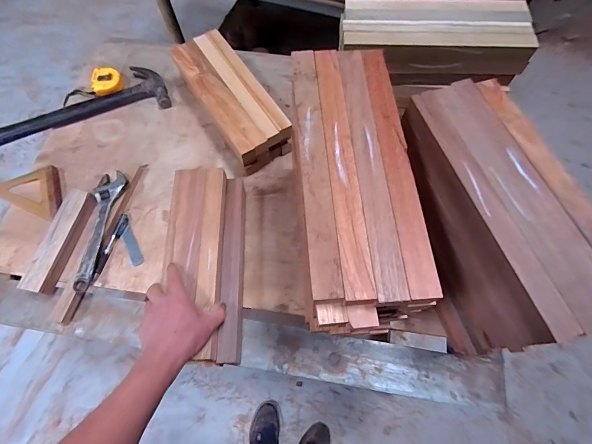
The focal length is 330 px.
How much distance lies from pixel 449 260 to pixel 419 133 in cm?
18.6

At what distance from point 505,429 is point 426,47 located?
1236 millimetres

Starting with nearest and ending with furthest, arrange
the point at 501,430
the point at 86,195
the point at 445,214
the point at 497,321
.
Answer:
the point at 497,321
the point at 445,214
the point at 86,195
the point at 501,430

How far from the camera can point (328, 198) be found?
353mm

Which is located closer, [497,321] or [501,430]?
[497,321]

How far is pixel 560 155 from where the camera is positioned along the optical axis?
5.360ft

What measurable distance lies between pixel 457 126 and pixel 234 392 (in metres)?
1.126

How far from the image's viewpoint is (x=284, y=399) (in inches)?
45.18

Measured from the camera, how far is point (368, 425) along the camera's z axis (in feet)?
3.728

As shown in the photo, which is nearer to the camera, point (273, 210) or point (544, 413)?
point (273, 210)

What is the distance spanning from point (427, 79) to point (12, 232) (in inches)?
33.84

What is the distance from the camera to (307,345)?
57.9 centimetres

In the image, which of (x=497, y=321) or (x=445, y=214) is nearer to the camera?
(x=497, y=321)

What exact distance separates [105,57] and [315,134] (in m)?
0.741

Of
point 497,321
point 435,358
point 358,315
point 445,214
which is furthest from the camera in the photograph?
point 435,358

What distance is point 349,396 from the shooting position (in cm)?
116.4

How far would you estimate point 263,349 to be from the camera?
57.6 centimetres

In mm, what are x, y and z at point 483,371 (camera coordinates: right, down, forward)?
(319, 254, 561)

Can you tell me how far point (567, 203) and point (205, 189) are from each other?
52.2 cm

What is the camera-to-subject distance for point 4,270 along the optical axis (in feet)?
2.039

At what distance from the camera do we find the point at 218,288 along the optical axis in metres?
0.552

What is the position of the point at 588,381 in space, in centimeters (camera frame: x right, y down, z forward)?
(106.2, 57.8, 119.8)

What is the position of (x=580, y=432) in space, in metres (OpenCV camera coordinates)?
(0.964, 0.714, 1.120)
